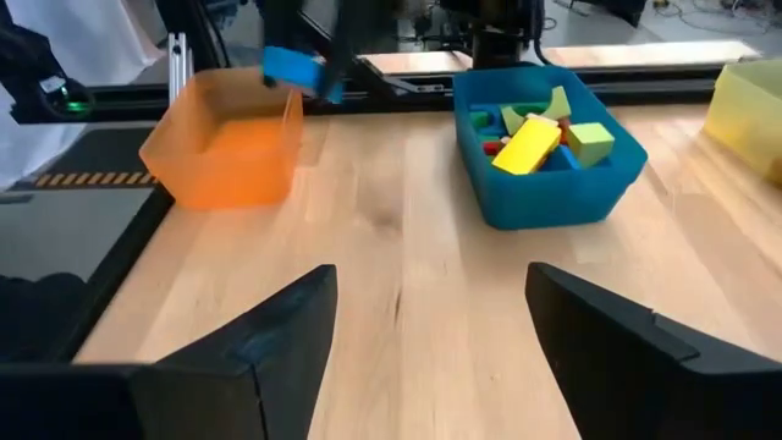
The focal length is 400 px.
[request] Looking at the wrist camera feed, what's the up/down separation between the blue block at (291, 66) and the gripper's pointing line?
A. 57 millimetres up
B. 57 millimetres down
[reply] A
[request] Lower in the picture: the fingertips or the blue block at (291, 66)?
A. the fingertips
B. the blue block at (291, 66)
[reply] A
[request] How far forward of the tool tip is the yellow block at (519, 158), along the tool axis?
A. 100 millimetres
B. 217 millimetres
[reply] B
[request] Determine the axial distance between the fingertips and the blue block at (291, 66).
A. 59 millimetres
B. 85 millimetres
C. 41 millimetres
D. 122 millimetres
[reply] D
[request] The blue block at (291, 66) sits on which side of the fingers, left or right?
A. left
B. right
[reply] A
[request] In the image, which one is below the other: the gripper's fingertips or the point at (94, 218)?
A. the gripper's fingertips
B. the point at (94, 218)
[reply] A
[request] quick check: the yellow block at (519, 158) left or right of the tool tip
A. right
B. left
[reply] A
